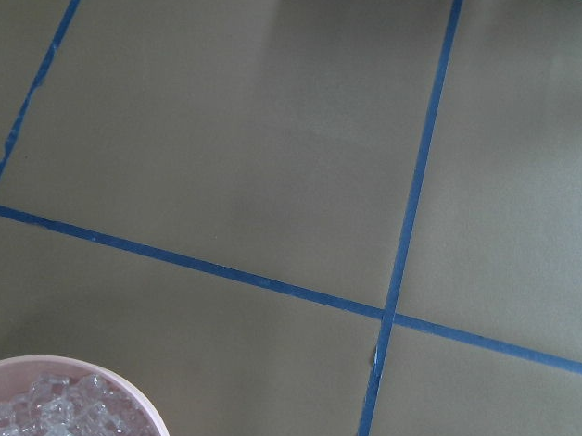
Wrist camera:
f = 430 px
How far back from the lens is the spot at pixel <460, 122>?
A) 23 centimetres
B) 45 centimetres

B

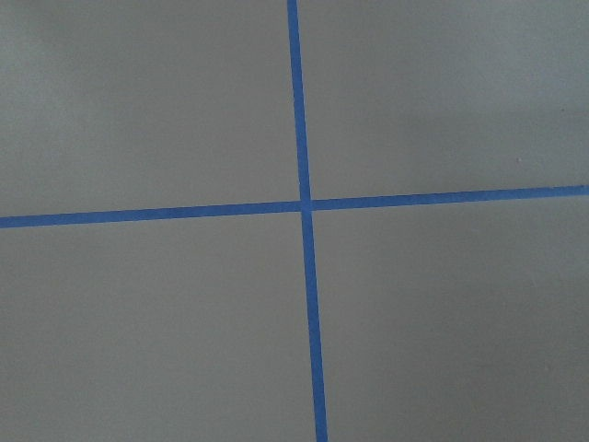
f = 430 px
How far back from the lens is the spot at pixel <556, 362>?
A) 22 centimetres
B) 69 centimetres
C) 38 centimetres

C

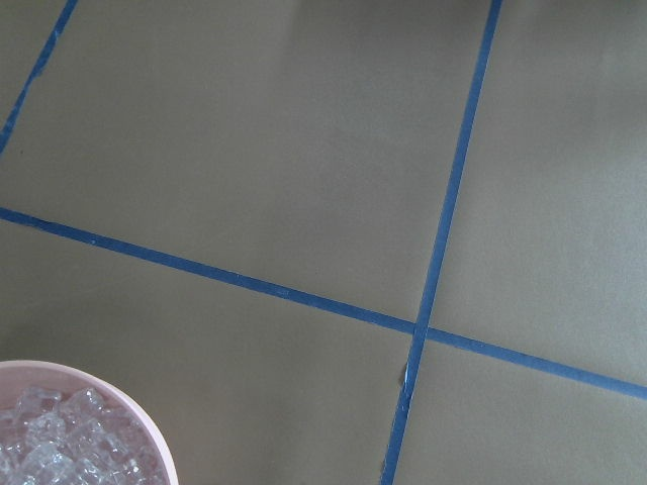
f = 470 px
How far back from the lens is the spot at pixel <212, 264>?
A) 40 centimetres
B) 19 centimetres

A

